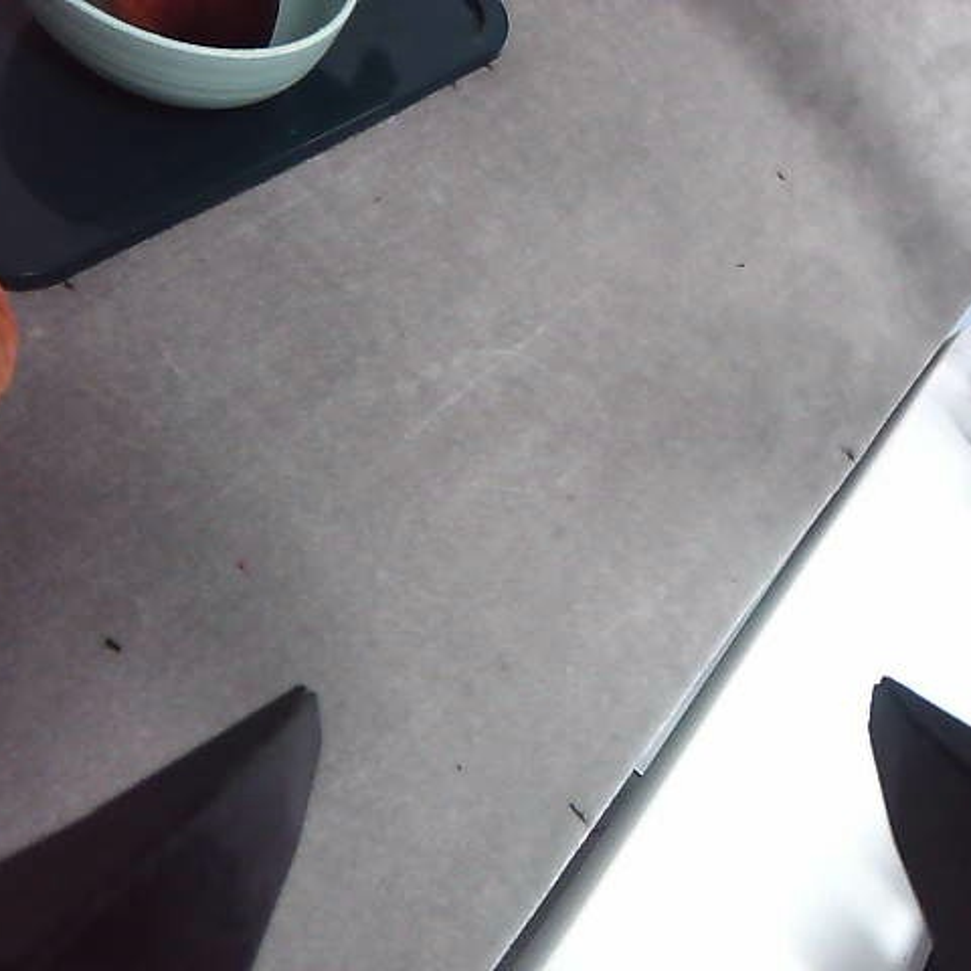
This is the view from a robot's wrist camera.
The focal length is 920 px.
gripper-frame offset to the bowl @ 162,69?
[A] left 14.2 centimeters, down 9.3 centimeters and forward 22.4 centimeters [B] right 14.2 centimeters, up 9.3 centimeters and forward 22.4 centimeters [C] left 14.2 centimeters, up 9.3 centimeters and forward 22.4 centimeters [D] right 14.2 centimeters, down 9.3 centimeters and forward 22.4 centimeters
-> C
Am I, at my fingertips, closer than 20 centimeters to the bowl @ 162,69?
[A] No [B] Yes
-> A
